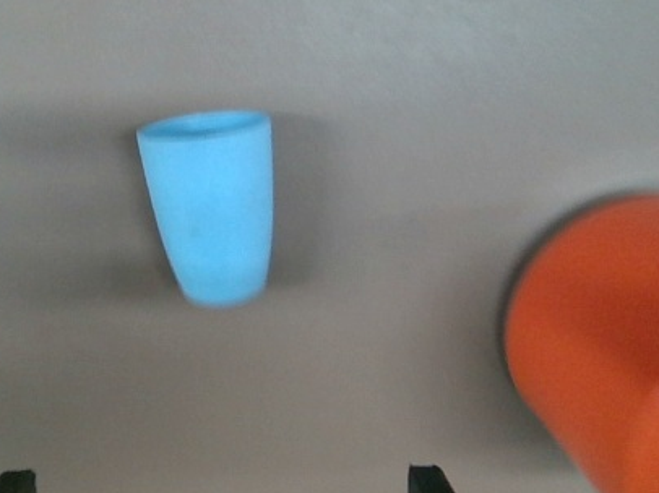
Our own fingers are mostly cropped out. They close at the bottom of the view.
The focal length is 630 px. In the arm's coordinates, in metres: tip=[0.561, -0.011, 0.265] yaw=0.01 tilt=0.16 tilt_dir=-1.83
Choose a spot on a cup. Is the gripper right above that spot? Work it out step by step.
Cup: pixel (210, 205)
Spot straight below the gripper: (258, 253)
Gap right in the picture ≈ -0.026 m
Gap up in the picture ≈ 0.031 m
Picture right, in the arm's axes = (cos(yaw), sin(yaw)) = (cos(0.01), sin(0.01)) = (1.000, 0.010)
Picture up, in the arm's axes = (-sin(yaw), cos(yaw)) = (-0.010, 1.000)
Move = gap right * picture right + gap up * picture up = -0.026 * (1.000, 0.010) + 0.031 * (-0.010, 1.000) = (-0.026, 0.031) m
New position = tip + move = (0.561, -0.011) + (-0.026, 0.031) = (0.535, 0.020) m
Length of the move = sqrt((-0.026)^2 + 0.031^2) = 0.040 m
Lined up (within 0.02 m)? 0.040 >= 0.02, so no
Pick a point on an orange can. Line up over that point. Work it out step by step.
Orange can: pixel (643, 394)
Spot straight below the gripper: (258, 253)
Gap right in the picture ≈ 0.176 m
Gap up in the picture ≈ -0.038 m
Picture right, in the arm's axes = (cos(yaw), sin(yaw)) = (cos(0.01), sin(0.01)) = (1.000, 0.010)
Picture up, in the arm's axes = (-sin(yaw), cos(yaw)) = (-0.010, 1.000)
Move = gap right * picture right + gap up * picture up = 0.176 * (1.000, 0.010) + (-0.038) * (-0.010, 1.000) = (0.176, -0.036) m
New position = tip + move = (0.561, -0.011) + (0.176, -0.036) = (0.737, -0.047) m
Length of the move = sqrt(0.176^2 + (-0.036)^2) = 0.180 m
Already lined up (within 0.02 m)? 0.180 >= 0.02, so no
